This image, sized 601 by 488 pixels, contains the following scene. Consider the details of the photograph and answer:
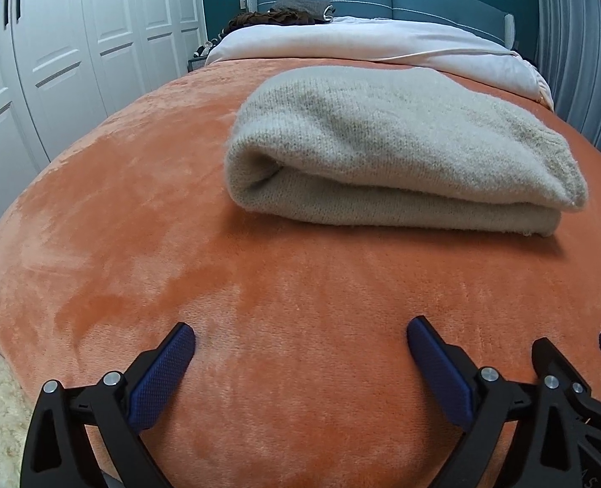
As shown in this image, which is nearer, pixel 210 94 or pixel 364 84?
pixel 364 84

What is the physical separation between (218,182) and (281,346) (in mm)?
130

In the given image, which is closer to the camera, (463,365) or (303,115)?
(463,365)

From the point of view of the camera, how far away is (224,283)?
0.394ft

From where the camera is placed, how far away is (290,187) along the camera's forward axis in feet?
0.431

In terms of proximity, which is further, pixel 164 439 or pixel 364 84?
pixel 364 84

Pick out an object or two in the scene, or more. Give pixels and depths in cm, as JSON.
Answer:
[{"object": "white duvet", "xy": [376, 44], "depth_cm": 69.9}, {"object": "beige knitted sweater", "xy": [396, 150], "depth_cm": 11.3}, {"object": "orange blanket", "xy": [130, 209], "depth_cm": 16.3}]

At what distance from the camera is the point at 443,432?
6.9 cm

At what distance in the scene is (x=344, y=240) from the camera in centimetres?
13.7

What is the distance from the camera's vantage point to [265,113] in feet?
0.405

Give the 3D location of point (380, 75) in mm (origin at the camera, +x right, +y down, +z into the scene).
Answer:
(55, -116, 146)

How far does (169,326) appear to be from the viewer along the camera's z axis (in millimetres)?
103

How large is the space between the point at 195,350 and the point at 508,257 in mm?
181

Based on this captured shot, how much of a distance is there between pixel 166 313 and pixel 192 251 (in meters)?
0.039

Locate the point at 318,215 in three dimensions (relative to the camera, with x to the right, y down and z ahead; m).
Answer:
(0.009, -0.015, 0.138)

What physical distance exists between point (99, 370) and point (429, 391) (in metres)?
0.147

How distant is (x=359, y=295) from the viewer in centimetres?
11.4

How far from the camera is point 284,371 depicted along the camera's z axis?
91 millimetres
